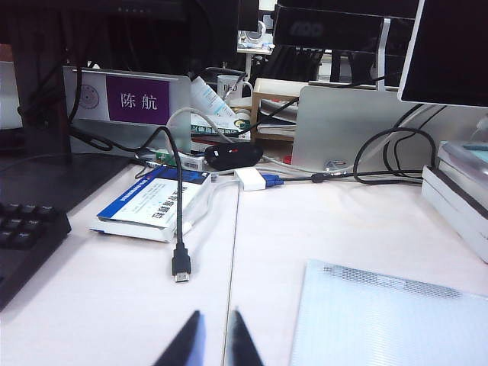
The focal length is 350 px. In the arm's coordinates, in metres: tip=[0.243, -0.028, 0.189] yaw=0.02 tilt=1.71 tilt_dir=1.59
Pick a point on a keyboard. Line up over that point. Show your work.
Keyboard: at (23, 236)
Where the gripper would land: below the image
Offset right in the image ≈ -0.222 m
Offset up in the image ≈ 0.237 m
Image right, in the arm's axes = (cos(yaw), sin(yaw)) = (cos(0.02), sin(0.02)) = (1.000, 0.020)
Image up, in the arm's axes = (-sin(yaw), cos(yaw)) = (-0.020, 1.000)
Move = offset right * image right + offset up * image up = -0.222 * (1.000, 0.020) + 0.237 * (-0.020, 1.000) = (-0.227, 0.233) m
New position = tip + move = (0.243, -0.028) + (-0.227, 0.233) = (0.016, 0.205) m
Distance to move = sqrt((-0.227)^2 + 0.233^2) = 0.325 m
Lined up to begin with (within 0.02 m)? 0.325 >= 0.02, so no
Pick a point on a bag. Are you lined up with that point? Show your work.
Bag: at (389, 321)
Where the gripper would land: below the image
Offset right in the image ≈ 0.148 m
Offset up in the image ≈ 0.191 m
Image right, in the arm's axes = (cos(yaw), sin(yaw)) = (cos(0.02), sin(0.02)) = (1.000, 0.020)
Image up, in the arm's axes = (-sin(yaw), cos(yaw)) = (-0.020, 1.000)
Move = offset right * image right + offset up * image up = 0.148 * (1.000, 0.020) + 0.191 * (-0.020, 1.000) = (0.144, 0.194) m
New position = tip + move = (0.243, -0.028) + (0.144, 0.194) = (0.387, 0.166) m
Distance to move = sqrt(0.144^2 + 0.194^2) = 0.242 m
Lined up (within 0.02 m)? 0.242 >= 0.02, so no
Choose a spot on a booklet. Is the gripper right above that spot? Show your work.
Booklet: at (152, 202)
Where the gripper would land: below the image
Offset right in the image ≈ -0.123 m
Offset up in the image ≈ 0.355 m
Image right, in the arm's axes = (cos(yaw), sin(yaw)) = (cos(0.02), sin(0.02)) = (1.000, 0.020)
Image up, in the arm's axes = (-sin(yaw), cos(yaw)) = (-0.020, 1.000)
Move = offset right * image right + offset up * image up = -0.123 * (1.000, 0.020) + 0.355 * (-0.020, 1.000) = (-0.130, 0.353) m
New position = tip + move = (0.243, -0.028) + (-0.130, 0.353) = (0.113, 0.325) m
Distance to move = sqrt((-0.130)^2 + 0.353^2) = 0.376 m
Lined up (within 0.02 m)? 0.376 >= 0.02, so no
